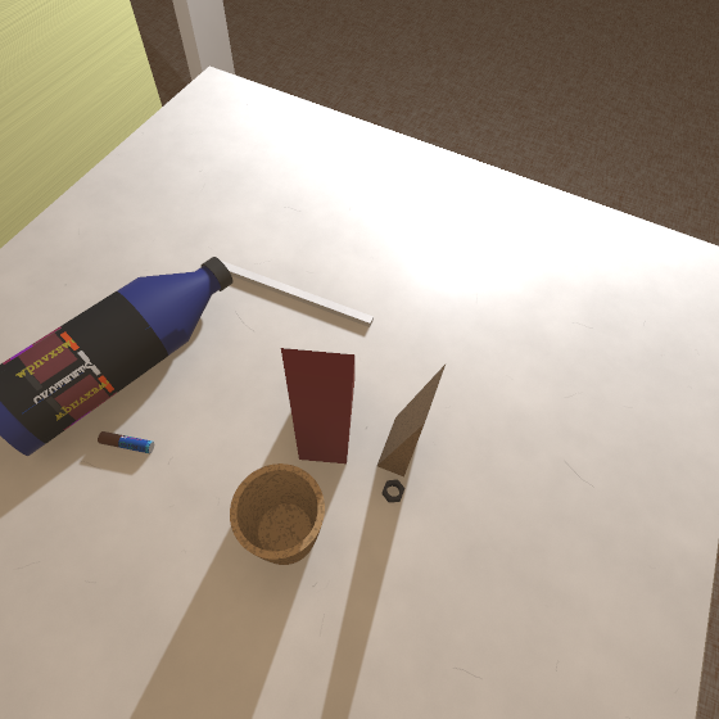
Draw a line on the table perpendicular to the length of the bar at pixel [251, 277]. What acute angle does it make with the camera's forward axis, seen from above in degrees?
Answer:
23
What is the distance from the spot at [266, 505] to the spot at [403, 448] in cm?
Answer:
11.5
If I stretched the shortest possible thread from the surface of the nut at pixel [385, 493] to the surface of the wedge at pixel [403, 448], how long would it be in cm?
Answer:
0.7
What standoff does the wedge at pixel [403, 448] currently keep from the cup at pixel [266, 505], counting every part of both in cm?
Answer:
6.5
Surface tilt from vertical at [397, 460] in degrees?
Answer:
0
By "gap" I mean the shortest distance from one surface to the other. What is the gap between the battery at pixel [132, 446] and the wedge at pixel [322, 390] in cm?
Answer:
12.1
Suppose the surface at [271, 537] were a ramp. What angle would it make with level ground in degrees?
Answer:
0
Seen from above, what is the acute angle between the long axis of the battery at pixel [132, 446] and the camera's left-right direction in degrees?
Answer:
11
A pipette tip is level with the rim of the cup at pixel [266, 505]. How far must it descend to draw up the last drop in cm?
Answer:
6.4
